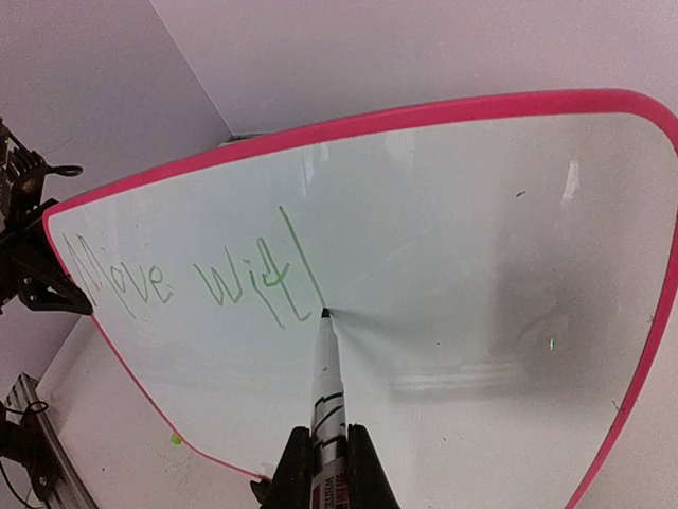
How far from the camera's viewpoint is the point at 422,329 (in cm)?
12.5

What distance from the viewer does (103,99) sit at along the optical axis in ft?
1.956

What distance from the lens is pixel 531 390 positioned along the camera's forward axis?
0.392 ft

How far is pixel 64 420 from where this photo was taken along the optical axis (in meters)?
0.452

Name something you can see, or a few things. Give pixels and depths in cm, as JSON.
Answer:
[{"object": "board", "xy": [477, 212], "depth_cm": 9.5}, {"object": "white marker", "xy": [326, 383], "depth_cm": 10.5}]

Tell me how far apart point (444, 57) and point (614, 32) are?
0.254 metres

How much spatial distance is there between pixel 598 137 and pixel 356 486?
98 millimetres

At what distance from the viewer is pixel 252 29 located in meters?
0.580

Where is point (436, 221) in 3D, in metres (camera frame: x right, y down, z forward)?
(0.030, -0.010, 0.102)

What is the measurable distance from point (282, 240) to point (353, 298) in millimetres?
33

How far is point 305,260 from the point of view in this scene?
0.129m

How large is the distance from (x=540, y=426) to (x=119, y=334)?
0.277m

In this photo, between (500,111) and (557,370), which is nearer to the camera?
(500,111)

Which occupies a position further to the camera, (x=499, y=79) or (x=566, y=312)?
(x=499, y=79)

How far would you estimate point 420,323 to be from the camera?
0.407 feet

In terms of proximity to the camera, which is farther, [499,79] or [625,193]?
[499,79]

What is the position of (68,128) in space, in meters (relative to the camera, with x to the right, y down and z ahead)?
(-0.510, -0.246, 0.551)

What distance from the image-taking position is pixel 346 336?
14.1 centimetres
